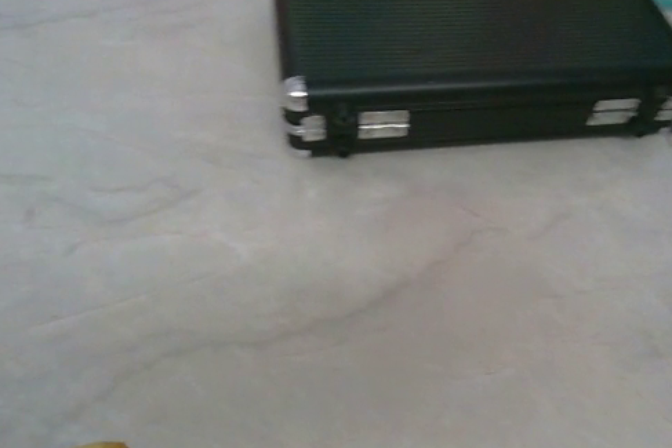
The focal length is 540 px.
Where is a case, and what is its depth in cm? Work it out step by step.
Position in the image: (421, 39)
Edge pixels: (281, 47), (668, 24)
Apparent size = √((668 − 281)² + (47 − 24)²) = 388 px
True size ≈ 28.5 cm
Distance = focal length × true size / apparent size = 540 × 28.5 / 388 = 39.7 cm
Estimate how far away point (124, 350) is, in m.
0.301
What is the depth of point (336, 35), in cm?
36.2
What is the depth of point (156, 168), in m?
0.371
